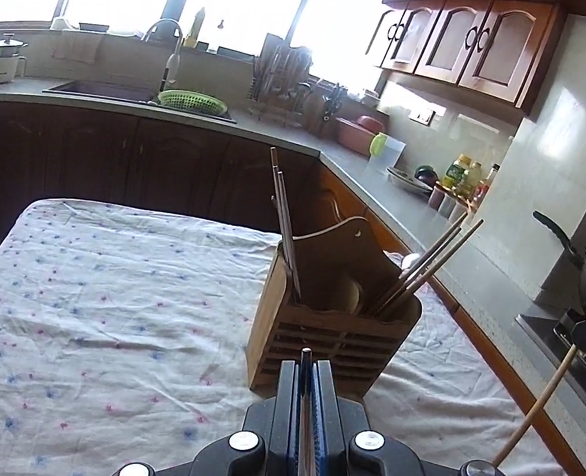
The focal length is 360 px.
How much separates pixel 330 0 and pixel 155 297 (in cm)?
191.9

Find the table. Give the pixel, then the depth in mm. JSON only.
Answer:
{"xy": [81, 325], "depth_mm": 326}

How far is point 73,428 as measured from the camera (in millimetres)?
224

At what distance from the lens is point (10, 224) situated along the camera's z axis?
3.587ft

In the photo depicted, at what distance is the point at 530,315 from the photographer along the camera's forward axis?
2.193 ft

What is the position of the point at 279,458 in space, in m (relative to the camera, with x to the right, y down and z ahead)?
(-0.004, 0.052, 0.073)

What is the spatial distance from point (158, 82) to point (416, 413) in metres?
1.658

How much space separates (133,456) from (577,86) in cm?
120.4

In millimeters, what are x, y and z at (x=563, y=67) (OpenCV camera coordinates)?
(779, -537, 735)

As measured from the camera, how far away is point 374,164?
4.768ft

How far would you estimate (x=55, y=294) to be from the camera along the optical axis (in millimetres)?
347

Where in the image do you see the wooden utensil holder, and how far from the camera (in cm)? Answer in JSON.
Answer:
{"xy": [336, 331], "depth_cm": 31.6}

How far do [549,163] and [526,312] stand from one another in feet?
1.429

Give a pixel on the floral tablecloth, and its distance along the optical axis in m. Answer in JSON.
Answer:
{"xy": [70, 290], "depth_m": 0.361}

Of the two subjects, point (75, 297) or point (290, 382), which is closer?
point (290, 382)

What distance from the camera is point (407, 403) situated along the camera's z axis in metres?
0.390

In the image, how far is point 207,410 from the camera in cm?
29.9

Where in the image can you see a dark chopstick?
(304, 469)

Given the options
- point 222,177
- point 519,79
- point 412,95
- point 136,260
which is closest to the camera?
point 136,260

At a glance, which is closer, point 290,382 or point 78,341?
point 290,382

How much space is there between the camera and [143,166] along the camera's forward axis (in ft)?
3.969
